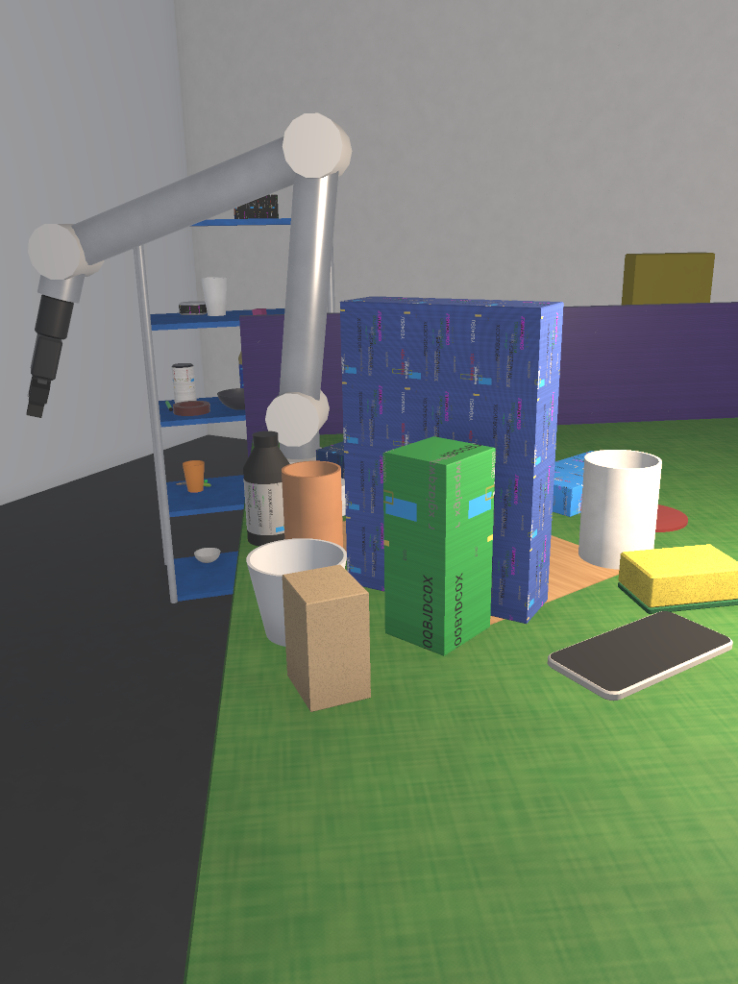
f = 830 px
> I'd like to know how much farther the bottle at pixel (x=264, y=489) is than the box at pixel (x=438, y=542) from where the camera is. Give it in centimeters.
26 centimeters
> Quick one: the surface at (x=353, y=67) or the mug at pixel (x=312, y=501), which is farther out from the camera?
The surface at (x=353, y=67)
> How far into the scene is the surface at (x=166, y=513), counting from the camera, in centimeters?
240 centimeters
> What distance separates the box at pixel (x=438, y=542) from the mug at pixel (x=312, y=501), in centimeters?
23 centimeters
> If I'm looking through this camera, how far away is the surface at (x=289, y=452), in centimeters?
122 centimeters
> Let me know the depth of the surface at (x=627, y=519). Give it in centimeters.
88 centimeters
> How much larger is the depth of the surface at (x=191, y=83) than that of the surface at (x=71, y=668), in centimeters?
183 centimeters
> How far is the surface at (x=66, y=148) from where the picture was taken, in centimeters?
346 centimeters
